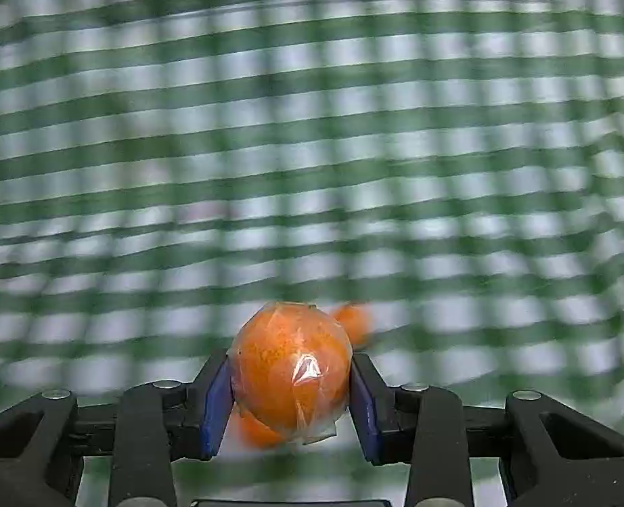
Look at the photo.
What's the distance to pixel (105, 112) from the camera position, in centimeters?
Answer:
54.3 centimeters
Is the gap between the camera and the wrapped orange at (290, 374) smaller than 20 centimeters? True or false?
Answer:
True
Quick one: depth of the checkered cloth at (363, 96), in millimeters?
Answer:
553 millimeters
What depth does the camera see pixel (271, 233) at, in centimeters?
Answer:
50.7 centimeters
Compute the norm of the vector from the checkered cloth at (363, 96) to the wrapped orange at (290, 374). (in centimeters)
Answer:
48.0 centimeters
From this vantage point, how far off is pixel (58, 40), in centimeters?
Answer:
51.9 centimeters
